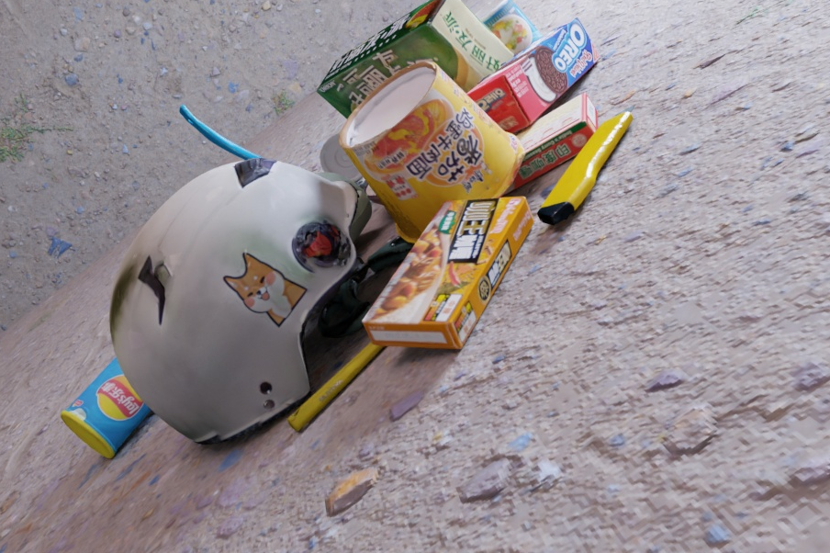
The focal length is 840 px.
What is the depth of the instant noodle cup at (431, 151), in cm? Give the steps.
Edges: (409, 66), (495, 198)
True size parallel to the image plane: about 14.0 cm
Size in pixels = sqrt((495 - 409)^2 + (198 - 66)^2) = 158 px
Distance = focal length * true size / size in pixels = 840 * 14.0 / 158 = 74.4 cm
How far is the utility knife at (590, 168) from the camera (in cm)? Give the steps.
Edges: (626, 111), (548, 224)
True size parallel to the image plane: about 10.8 cm
Size in pixels = sqrt((626 - 548)^2 + (224 - 111)^2) = 137 px
Distance = focal length * true size / size in pixels = 840 * 10.8 / 137 = 66.2 cm
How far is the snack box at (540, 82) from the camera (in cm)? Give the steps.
Edges: (487, 114), (590, 39)
True size parallel to the image plane: about 13.1 cm
Size in pixels = sqrt((590 - 487)^2 + (114 - 39)^2) = 127 px
Distance = focal length * true size / size in pixels = 840 * 13.1 / 127 = 86.6 cm
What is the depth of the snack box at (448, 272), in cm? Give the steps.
Edges: (506, 196), (406, 347)
True size parallel to the image plane: about 13.6 cm
Size in pixels = sqrt((506 - 406)^2 + (347 - 196)^2) = 181 px
Distance = focal length * true size / size in pixels = 840 * 13.6 / 181 = 63.1 cm
